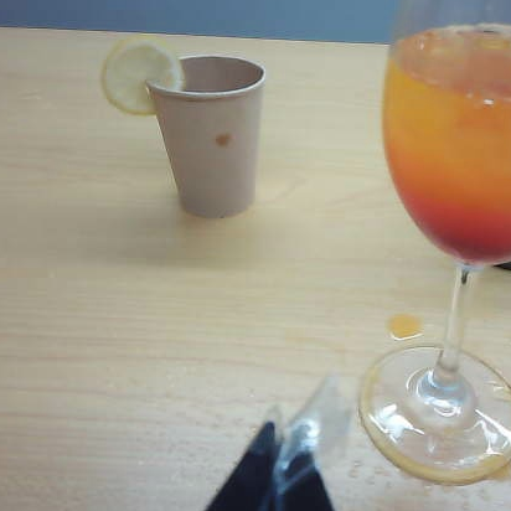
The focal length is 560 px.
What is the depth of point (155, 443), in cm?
24.3
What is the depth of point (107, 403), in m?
0.259
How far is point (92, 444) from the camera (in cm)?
24.2
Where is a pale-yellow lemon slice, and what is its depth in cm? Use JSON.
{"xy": [140, 75], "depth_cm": 33.8}
